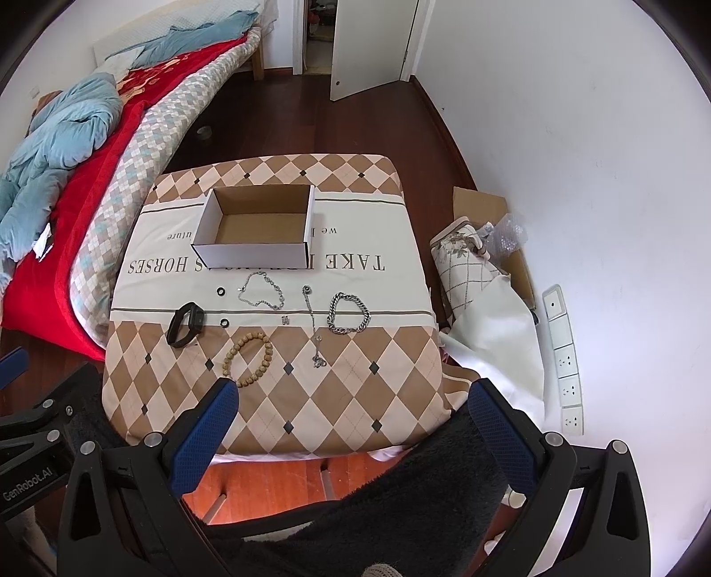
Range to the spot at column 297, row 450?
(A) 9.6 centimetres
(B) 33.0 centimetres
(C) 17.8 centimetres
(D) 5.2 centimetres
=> (B) 33.0 centimetres
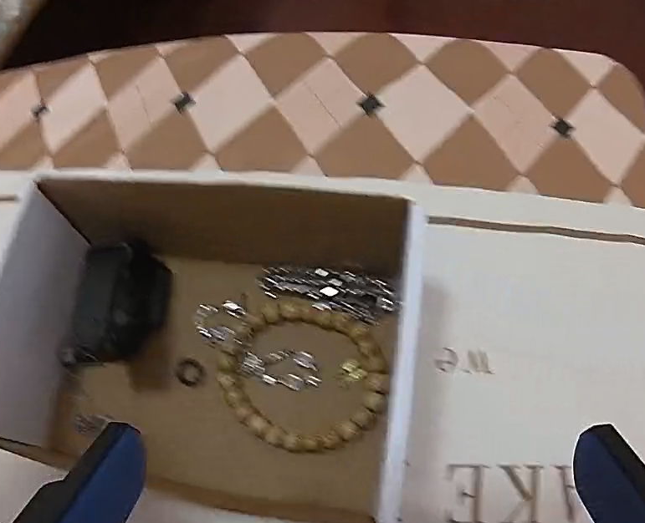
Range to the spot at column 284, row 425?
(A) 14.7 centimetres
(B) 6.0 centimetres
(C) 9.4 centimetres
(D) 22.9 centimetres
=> (D) 22.9 centimetres
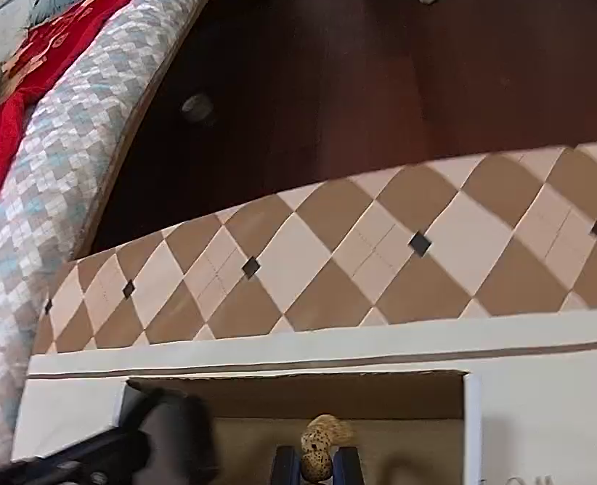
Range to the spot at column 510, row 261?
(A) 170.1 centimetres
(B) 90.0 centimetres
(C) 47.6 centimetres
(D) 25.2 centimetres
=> (D) 25.2 centimetres
